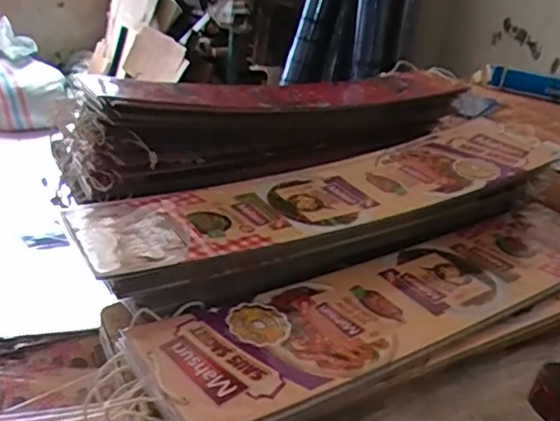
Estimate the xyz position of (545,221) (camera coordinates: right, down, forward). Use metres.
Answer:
(0.334, 0.014, 0.738)

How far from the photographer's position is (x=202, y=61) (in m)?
2.67

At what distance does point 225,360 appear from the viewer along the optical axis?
44.6cm

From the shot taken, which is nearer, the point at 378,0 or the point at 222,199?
the point at 222,199

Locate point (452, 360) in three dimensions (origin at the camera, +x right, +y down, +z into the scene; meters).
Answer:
(0.150, 0.130, 0.508)

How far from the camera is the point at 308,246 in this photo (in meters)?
0.56

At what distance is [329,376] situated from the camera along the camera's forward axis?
452 millimetres

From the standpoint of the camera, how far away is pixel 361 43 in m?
2.24

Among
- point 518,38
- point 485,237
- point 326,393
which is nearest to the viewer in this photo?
point 326,393

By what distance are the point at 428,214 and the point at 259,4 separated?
79.26 inches

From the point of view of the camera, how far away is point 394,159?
0.72m

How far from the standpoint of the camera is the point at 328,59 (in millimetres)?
2422

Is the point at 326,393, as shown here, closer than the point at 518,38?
Yes

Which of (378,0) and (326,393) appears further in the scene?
(378,0)

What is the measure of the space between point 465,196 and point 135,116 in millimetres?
378

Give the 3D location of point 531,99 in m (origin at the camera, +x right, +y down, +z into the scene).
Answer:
(0.576, -0.253, 1.343)

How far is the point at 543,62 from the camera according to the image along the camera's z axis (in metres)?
2.17

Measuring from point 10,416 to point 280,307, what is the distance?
127.0 cm

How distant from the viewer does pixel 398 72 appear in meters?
1.00

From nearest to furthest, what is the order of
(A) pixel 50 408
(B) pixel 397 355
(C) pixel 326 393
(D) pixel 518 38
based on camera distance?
(C) pixel 326 393, (B) pixel 397 355, (A) pixel 50 408, (D) pixel 518 38

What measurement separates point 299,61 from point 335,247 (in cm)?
190.6

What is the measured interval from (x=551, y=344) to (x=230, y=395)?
0.33 metres

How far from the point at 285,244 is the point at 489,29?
2050 mm
